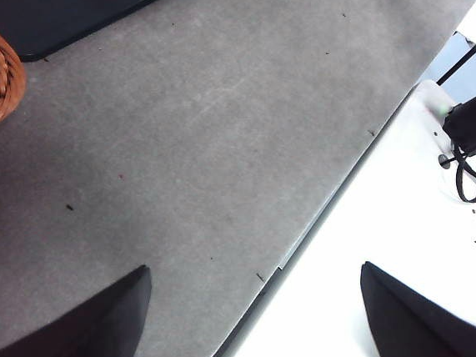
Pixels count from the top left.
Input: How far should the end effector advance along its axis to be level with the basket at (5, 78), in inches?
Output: 5.0
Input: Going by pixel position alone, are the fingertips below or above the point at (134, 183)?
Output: below
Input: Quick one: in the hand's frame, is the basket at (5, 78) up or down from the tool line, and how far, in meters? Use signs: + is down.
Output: -0.050
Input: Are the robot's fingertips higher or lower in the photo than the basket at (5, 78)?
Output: lower
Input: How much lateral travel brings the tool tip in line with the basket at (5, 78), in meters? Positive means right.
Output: -0.149
